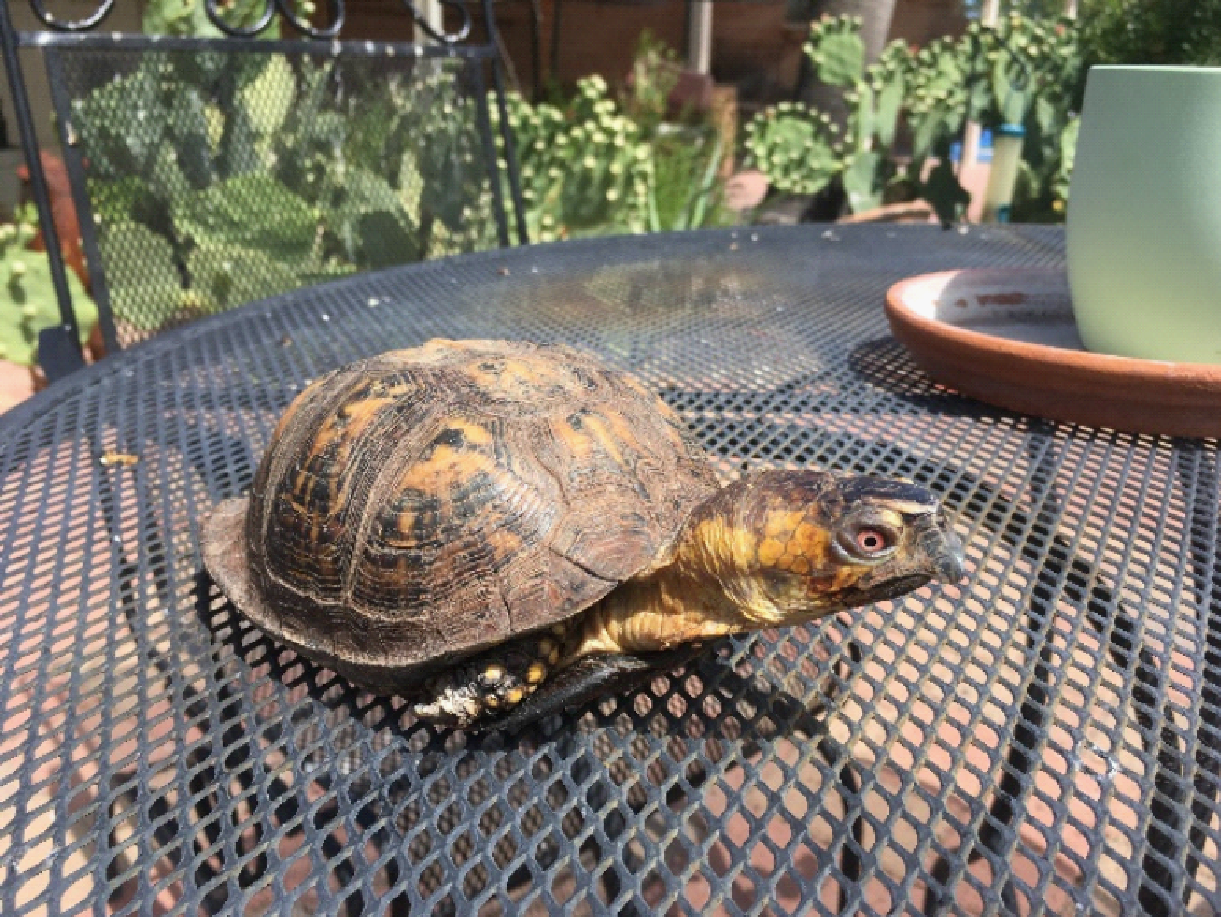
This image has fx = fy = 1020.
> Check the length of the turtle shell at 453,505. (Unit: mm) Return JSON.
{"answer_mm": 125}
